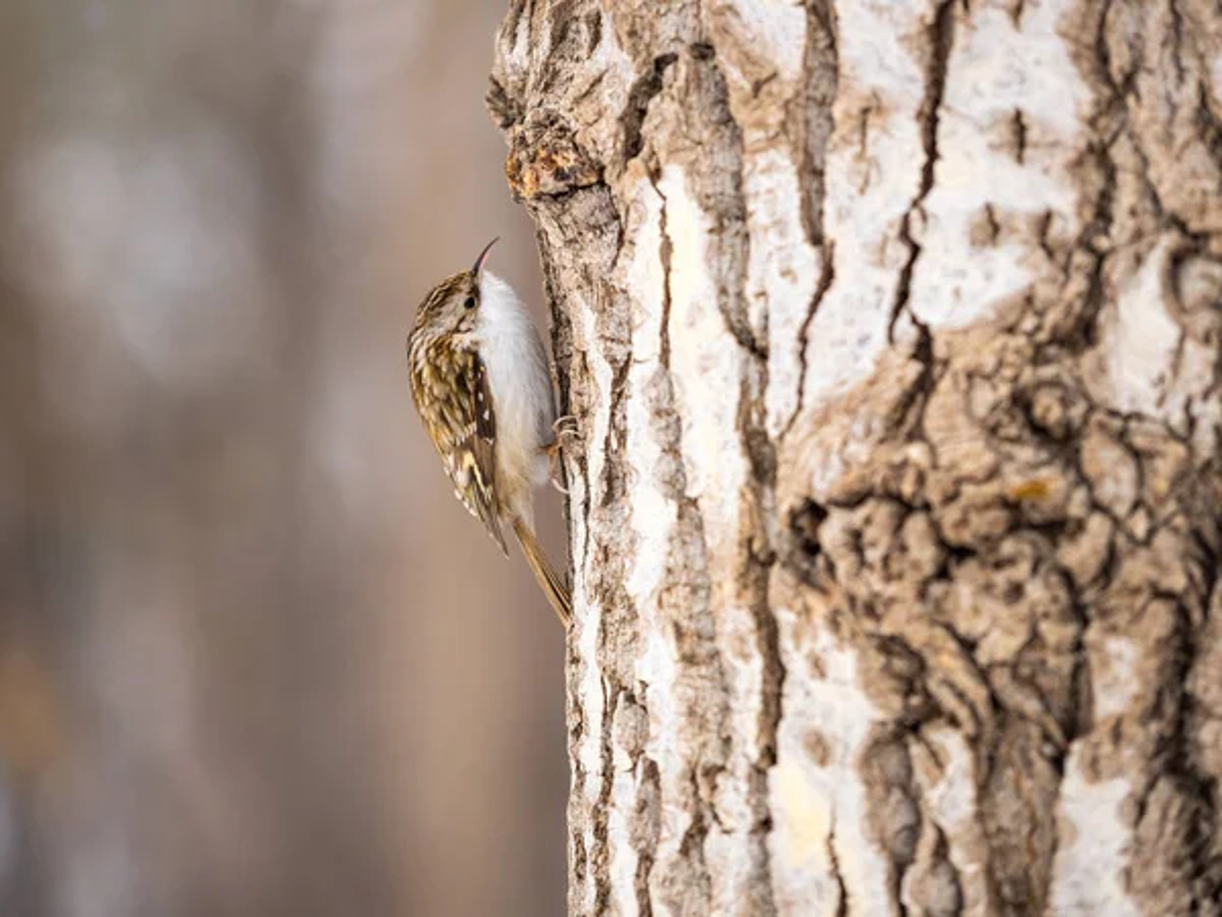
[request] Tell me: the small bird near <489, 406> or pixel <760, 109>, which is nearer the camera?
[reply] pixel <760, 109>
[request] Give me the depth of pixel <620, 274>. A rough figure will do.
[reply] 44 cm
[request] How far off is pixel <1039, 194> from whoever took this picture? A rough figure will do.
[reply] 40 cm
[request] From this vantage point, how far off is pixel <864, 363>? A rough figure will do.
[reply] 41 cm
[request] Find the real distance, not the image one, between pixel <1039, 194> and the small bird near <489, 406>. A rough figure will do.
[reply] 27 cm
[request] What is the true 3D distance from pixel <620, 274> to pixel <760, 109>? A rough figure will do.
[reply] 5 cm
